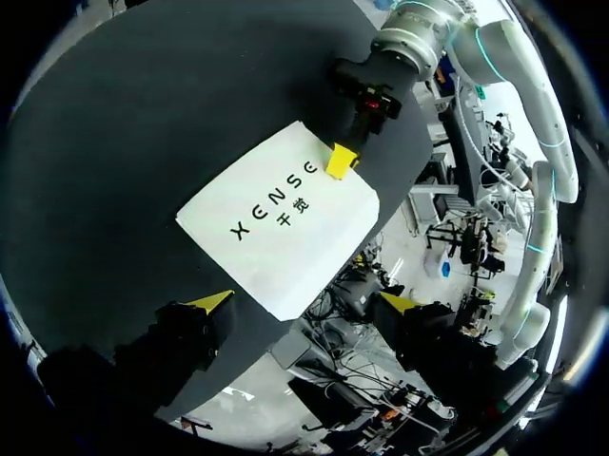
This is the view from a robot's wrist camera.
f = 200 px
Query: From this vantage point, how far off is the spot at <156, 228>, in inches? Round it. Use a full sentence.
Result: Relative to the camera, the spot at <156, 228> sits at a depth of 8 inches.
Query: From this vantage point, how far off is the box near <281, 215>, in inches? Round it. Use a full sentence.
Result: Relative to the camera, the box near <281, 215> sits at a depth of 8 inches.
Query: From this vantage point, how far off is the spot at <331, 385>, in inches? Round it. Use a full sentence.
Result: Relative to the camera, the spot at <331, 385> sits at a depth of 42 inches.
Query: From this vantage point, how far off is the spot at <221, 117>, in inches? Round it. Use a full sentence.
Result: Relative to the camera, the spot at <221, 117> sits at a depth of 9 inches.
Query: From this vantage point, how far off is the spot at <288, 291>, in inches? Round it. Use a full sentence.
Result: Relative to the camera, the spot at <288, 291> sits at a depth of 7 inches.
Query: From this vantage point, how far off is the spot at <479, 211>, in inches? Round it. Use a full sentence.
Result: Relative to the camera, the spot at <479, 211> sits at a depth of 53 inches.
